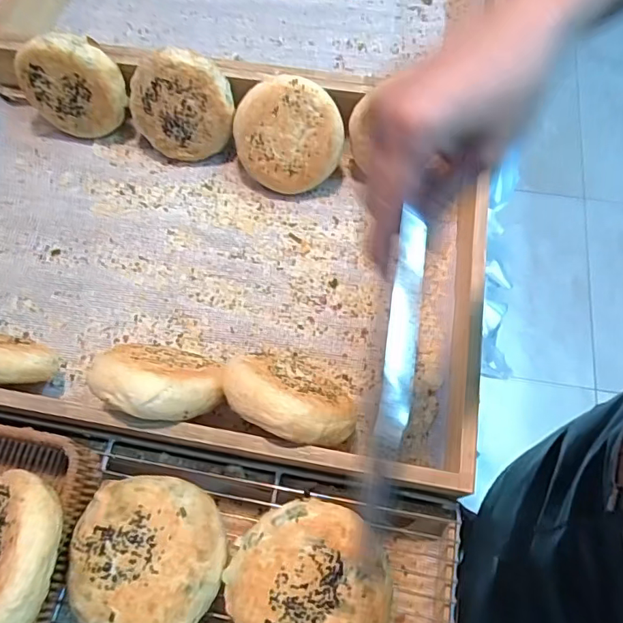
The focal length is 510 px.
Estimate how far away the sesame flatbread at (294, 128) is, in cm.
55.4
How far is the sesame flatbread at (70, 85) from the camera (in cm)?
58.7
